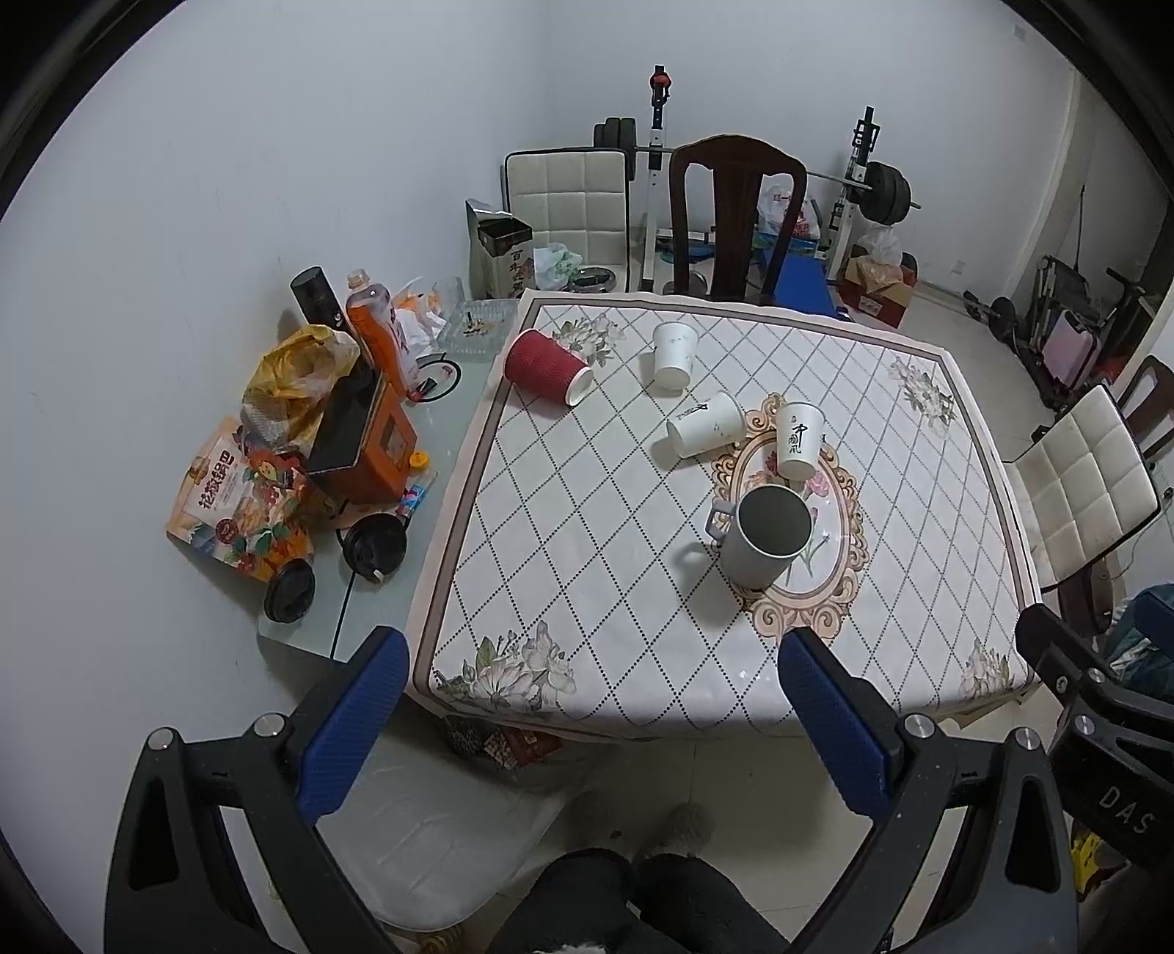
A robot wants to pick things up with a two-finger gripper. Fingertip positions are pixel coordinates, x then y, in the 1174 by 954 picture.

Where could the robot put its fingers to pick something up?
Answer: [[728, 518], [795, 563]]

